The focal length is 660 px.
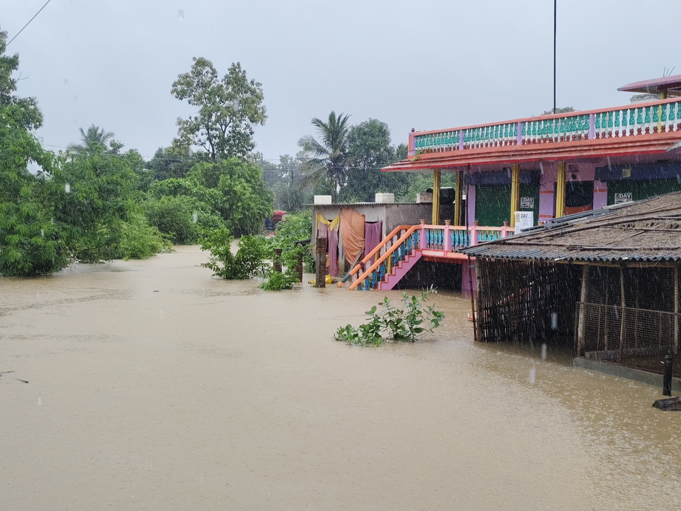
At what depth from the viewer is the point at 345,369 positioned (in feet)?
33.0

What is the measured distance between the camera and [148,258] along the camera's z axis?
31938 millimetres

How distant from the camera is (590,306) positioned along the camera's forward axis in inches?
415

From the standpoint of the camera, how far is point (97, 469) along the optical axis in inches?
238

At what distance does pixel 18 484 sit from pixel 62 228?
18.5 m

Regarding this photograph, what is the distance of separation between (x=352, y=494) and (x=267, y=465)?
0.98 m

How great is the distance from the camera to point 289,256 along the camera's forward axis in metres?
22.1

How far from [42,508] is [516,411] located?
5.22 metres

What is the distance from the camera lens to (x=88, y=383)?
29.7 ft

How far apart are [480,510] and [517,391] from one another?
379 cm

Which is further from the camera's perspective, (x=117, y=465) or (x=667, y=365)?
(x=667, y=365)

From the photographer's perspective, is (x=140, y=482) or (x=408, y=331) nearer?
(x=140, y=482)

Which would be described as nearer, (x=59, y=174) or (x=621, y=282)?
(x=621, y=282)

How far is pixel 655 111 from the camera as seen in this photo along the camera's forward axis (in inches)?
572

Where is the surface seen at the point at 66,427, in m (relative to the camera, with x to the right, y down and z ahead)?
(-2.98, 1.87, 7.21)

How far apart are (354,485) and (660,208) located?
8.16m

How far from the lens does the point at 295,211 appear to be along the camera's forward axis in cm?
6047

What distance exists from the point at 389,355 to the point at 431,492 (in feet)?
18.0

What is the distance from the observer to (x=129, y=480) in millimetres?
5812

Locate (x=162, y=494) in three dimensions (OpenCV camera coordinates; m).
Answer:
(-1.49, 1.99, 5.53)

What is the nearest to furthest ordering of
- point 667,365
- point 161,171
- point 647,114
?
point 667,365, point 647,114, point 161,171

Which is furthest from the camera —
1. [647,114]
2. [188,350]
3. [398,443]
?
[647,114]

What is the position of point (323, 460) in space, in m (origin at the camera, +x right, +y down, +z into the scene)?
(-0.17, 1.96, 6.34)
